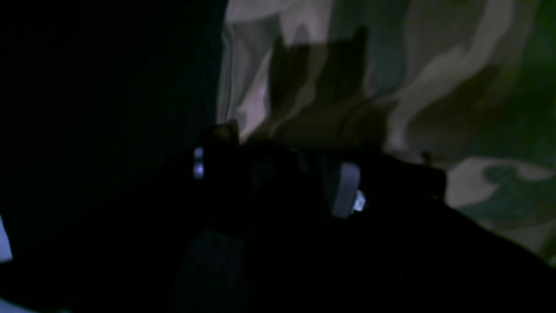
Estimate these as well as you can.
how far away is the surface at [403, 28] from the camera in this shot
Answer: approx. 8.0 centimeters
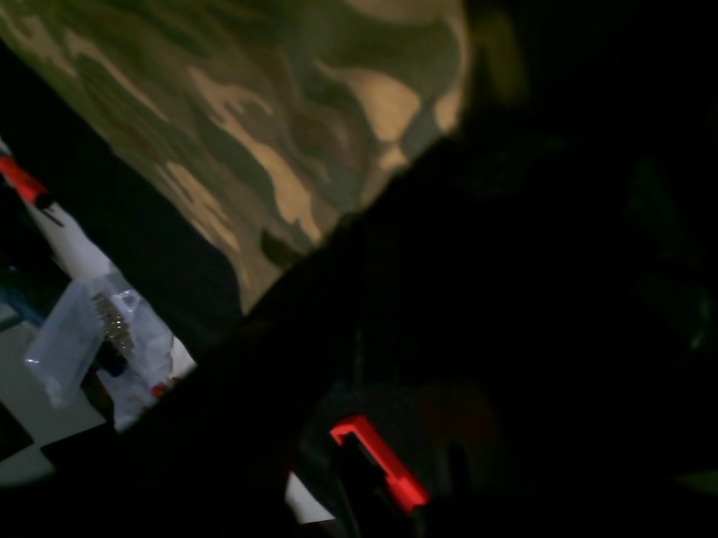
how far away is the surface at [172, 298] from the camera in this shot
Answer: approx. 29.1 centimeters
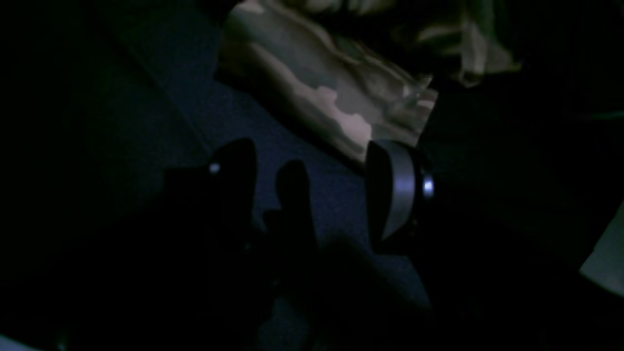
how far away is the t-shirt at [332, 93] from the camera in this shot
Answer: approx. 18.4 centimeters
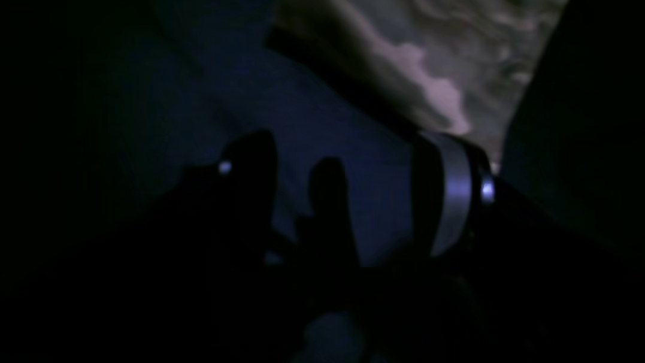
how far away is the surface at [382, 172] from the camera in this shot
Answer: approx. 20.0 centimeters
